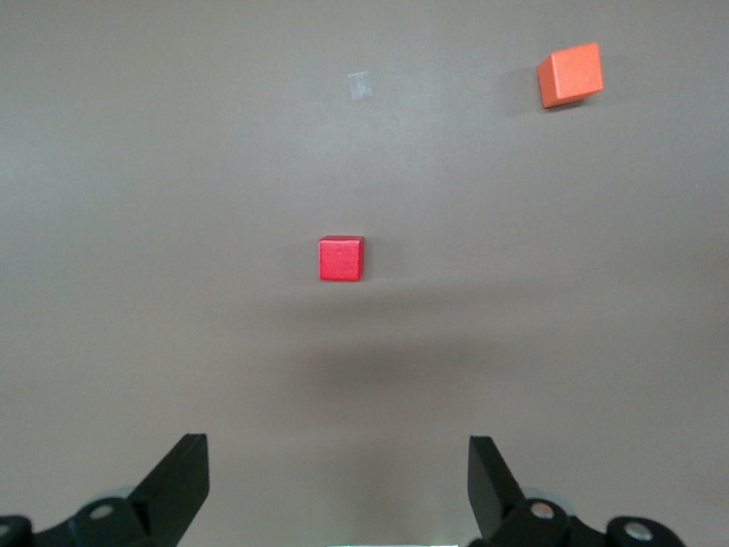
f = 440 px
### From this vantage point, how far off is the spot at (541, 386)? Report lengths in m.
0.586 m.

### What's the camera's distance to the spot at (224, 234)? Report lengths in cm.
57.4 cm.

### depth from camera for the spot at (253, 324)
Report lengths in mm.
594 mm.

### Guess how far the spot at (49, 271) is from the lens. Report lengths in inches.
23.5 in.

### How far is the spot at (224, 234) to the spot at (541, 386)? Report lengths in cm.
46.4 cm.

